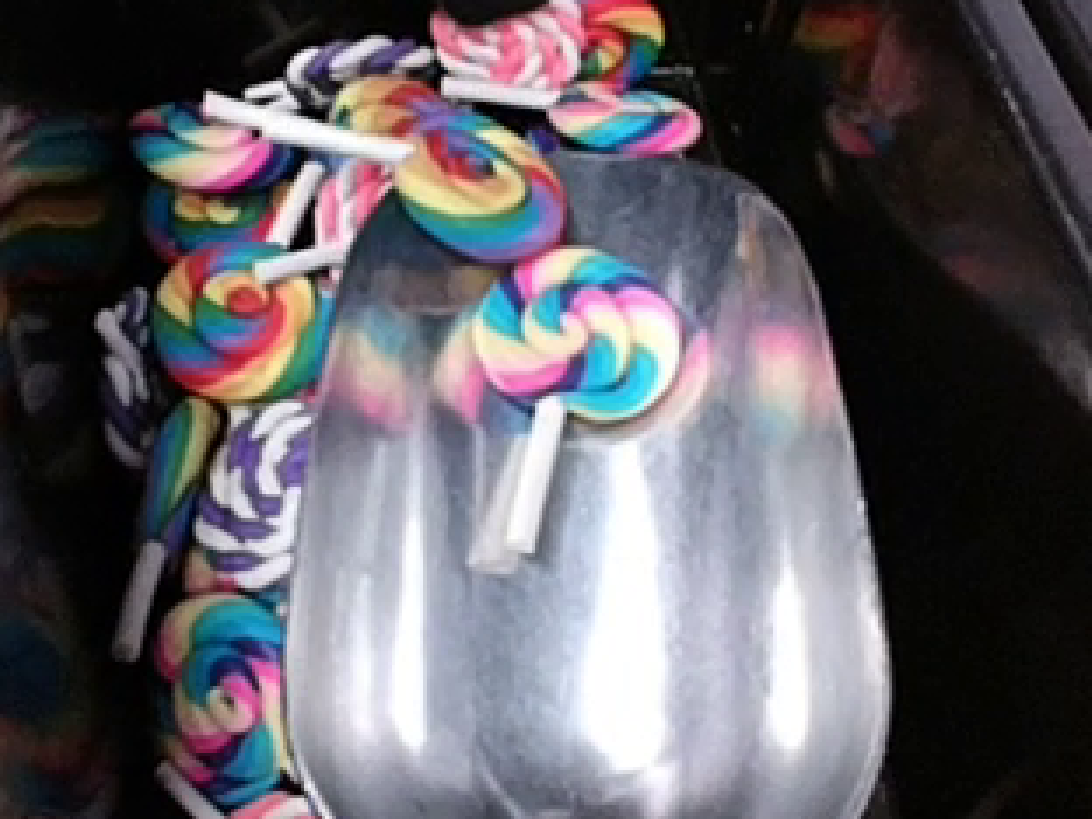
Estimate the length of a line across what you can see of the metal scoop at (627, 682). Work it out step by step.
Actual size ≈ 5.6 cm
Edge pixels: (291, 734), (883, 643)
Size in the image = √((883 − 291)² + (734 − 643)²) = 599 px
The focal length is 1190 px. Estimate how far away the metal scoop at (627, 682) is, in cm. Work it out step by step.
Depth = focal length × actual size ÷ size in the image = 1190 × 5.6 ÷ 599 = 11.1 cm
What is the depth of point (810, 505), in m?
0.120
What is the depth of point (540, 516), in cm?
12.4
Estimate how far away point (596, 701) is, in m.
0.113
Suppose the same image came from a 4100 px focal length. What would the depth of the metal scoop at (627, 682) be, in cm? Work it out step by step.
Depth = focal length × actual size ÷ size in the image = 4100 × 5.6 ÷ 599 = 38.3 cm
